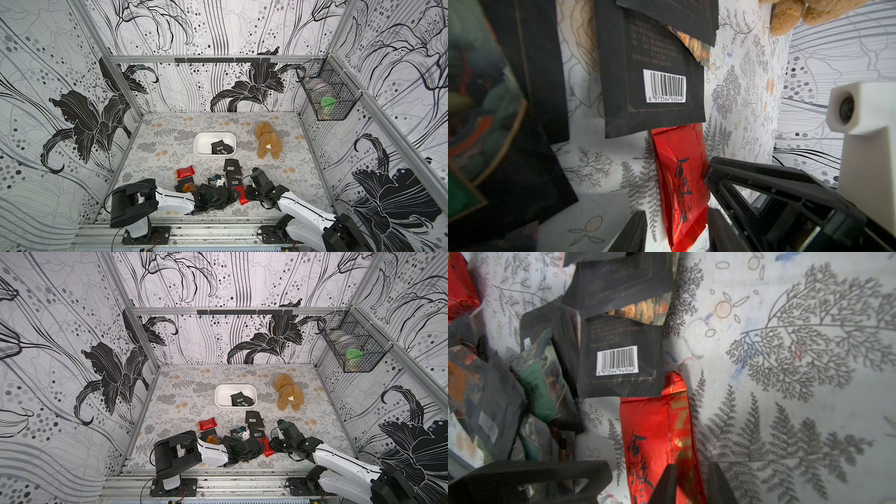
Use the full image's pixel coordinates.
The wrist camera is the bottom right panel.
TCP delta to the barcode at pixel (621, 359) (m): 0.048 left; 0.045 up; 0.044 forward
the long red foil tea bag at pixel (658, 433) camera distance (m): 0.106
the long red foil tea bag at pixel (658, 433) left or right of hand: left
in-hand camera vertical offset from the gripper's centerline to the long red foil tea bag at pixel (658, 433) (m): 0.010 up
